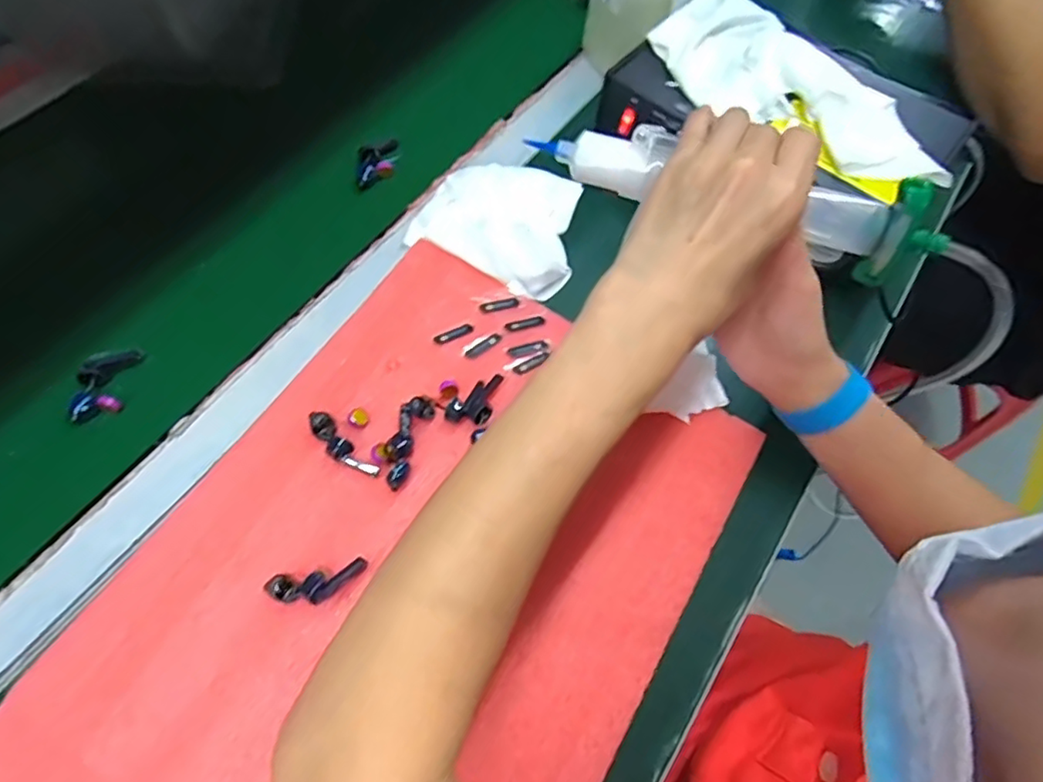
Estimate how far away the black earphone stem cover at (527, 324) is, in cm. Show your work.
Endpoints: (504, 328), (545, 319)
Real span ≈ 2.8 cm
Span in the image = √((545 − 504)² + (328 − 319)²) = 42 px
Focal length ≈ 610 px
Depth = focal length × real span ÷ span in the image = 610 × 2.8 ÷ 42 = 40.7 cm
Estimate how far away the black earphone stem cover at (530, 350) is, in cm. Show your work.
Endpoints: (507, 354), (548, 344)
Real span ≈ 2.8 cm
Span in the image = √((548 − 507)² + (354 − 344)²) = 42 px
Depth = focal length × real span ÷ span in the image = 610 × 2.8 ÷ 42 = 40.7 cm
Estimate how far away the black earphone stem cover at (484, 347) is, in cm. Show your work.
Endpoints: (464, 356), (499, 334)
Real span ≈ 2.7 cm
Span in the image = √((499 − 464)² + (356 − 334)²) = 41 px
Depth = focal length × real span ÷ span in the image = 610 × 2.7 ÷ 41 = 40.2 cm
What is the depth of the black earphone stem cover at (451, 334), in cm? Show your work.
Endpoints: (434, 342), (473, 326)
Real span ≈ 2.8 cm
Span in the image = √((473 − 434)² + (342 − 326)²) = 42 px
Depth = focal length × real span ÷ span in the image = 610 × 2.8 ÷ 42 = 40.7 cm
